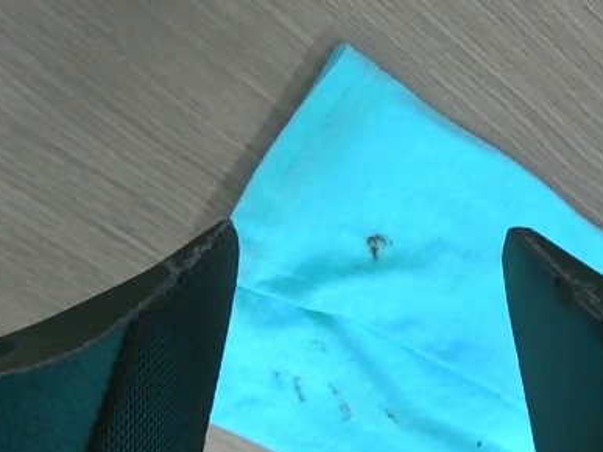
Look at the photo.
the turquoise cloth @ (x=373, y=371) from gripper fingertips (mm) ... 169
